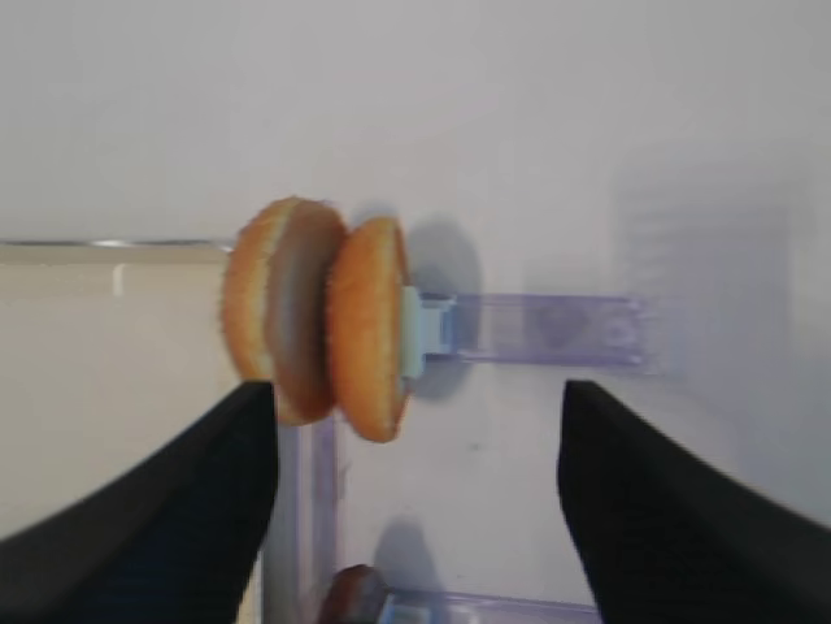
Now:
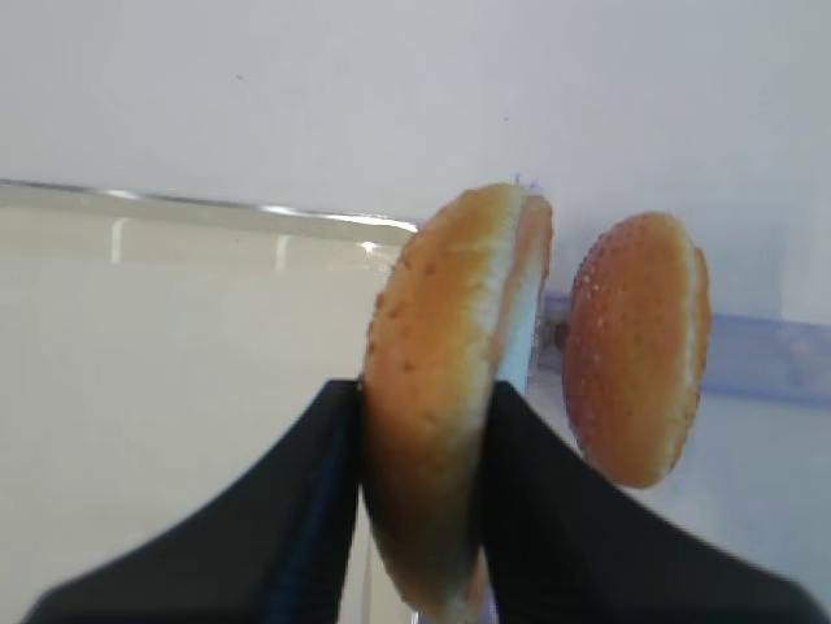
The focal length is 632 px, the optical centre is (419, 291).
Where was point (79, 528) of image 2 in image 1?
out of view
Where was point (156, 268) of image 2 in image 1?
[13, 305]
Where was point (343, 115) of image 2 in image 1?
[161, 154]
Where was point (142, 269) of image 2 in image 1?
[1, 307]
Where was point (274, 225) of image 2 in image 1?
[107, 257]
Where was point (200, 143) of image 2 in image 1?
[41, 191]
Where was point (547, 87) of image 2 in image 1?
[329, 115]
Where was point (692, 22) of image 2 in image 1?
[440, 50]
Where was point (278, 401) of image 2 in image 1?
[129, 410]
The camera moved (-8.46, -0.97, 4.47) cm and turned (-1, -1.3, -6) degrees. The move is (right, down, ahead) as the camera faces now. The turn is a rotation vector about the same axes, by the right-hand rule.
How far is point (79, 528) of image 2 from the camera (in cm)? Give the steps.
In image 1: out of view, so can't triangulate
Depth by eye ≈ 31.0 cm
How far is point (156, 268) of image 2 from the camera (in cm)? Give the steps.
In image 1: (13, 305)
Lens distortion: small
With the camera's turn undone = (13, 305) rotated by (1, 1.3, 6) degrees = (34, 253)
Shift in x = 34 - 156 = -122 px
Pixels from centre = 34 - 419 = -385 px
Depth = (focal length × move right - pixels from centre × move ahead) / shift = (632 × (-8.46) - (-385) × 4.47) / (-122) = (-5346.72 - (-1720.95)) / (-122) = -3625.77 / (-122) = 29.7 cm
